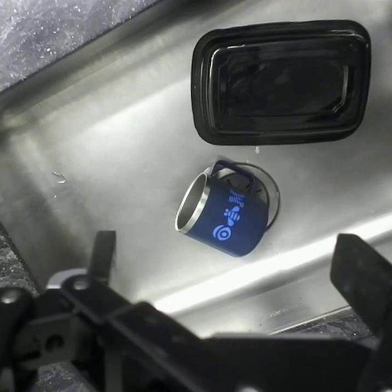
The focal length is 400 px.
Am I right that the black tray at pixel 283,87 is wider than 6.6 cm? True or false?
True.
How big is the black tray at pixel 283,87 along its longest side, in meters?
0.214 m.
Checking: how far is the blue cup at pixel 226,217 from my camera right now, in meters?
0.510 m.
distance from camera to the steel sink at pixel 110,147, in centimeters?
57.3 cm.
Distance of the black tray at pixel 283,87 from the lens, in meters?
0.487 m.
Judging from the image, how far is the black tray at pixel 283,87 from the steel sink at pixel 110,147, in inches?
9.6 in.
